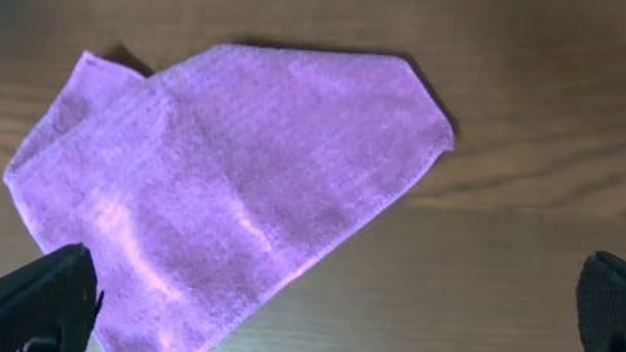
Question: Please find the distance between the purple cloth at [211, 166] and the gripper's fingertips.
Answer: About 252 mm.

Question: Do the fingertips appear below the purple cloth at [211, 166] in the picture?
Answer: Yes.

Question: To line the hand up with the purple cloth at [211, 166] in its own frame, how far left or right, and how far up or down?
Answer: Left 82 mm, then down 103 mm.

